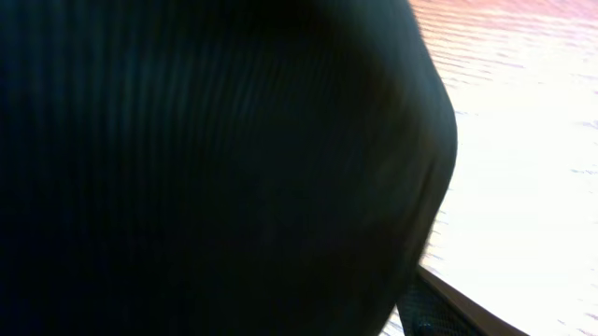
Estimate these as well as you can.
By my estimate, the point at (539, 137) is eighteen centimetres from the camera.
The range from the camera to the point at (456, 196) is nineteen centimetres.
Depth-wise, of the point at (523, 36) and the point at (572, 223), the nearer is the point at (572, 223).
The depth at the point at (510, 197) is eighteen centimetres.
The range from the camera to the point at (486, 149) is nineteen centimetres.
The vector from the point at (572, 223) to the point at (456, 196) has a length of six centimetres.
